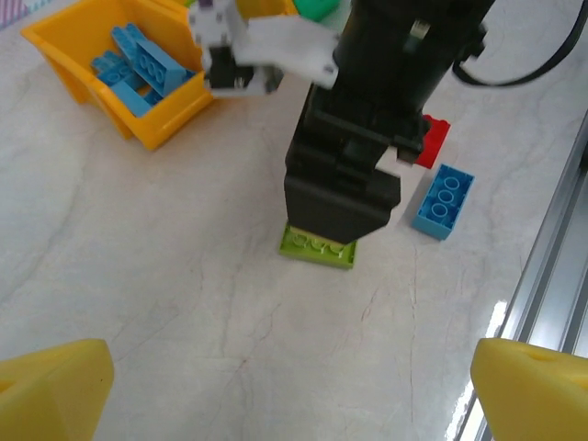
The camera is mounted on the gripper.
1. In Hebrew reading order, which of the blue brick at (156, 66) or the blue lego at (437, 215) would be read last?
the blue brick
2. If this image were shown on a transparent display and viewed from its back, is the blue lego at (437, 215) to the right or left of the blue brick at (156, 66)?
left
